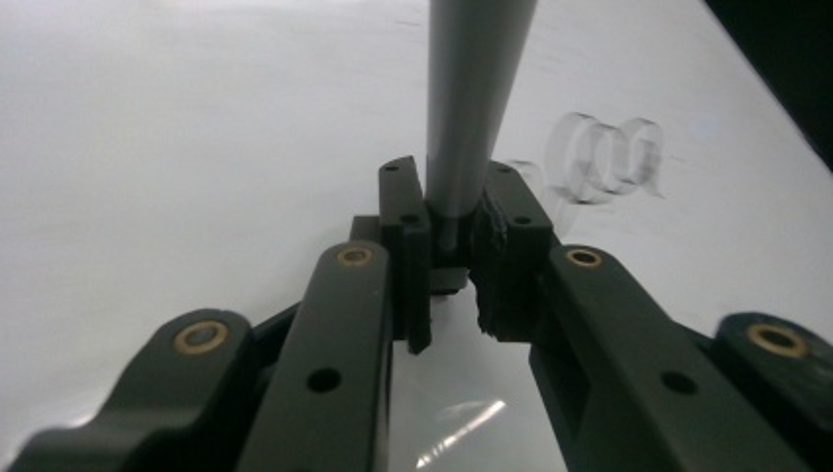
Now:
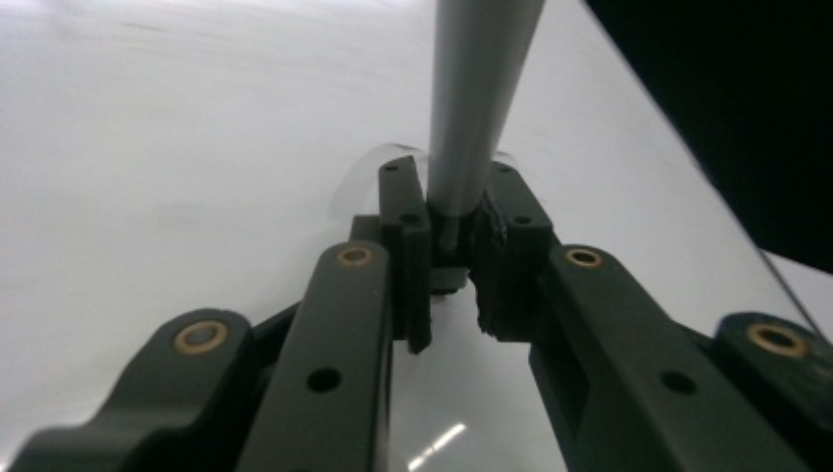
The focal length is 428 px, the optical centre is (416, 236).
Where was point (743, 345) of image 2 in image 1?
on the gripper
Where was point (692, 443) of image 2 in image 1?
on the gripper
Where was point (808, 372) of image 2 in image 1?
on the gripper
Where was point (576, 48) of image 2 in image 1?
[684, 31]
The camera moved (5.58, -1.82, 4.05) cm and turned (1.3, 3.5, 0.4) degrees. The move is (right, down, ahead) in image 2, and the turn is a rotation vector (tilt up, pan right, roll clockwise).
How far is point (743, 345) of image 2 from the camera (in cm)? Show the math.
Same point in image 1: it moves with the camera, so can't triangulate
Depth: about 6.0 cm
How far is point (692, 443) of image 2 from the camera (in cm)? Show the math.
Same point in image 1: it moves with the camera, so can't triangulate
Depth: about 4.5 cm
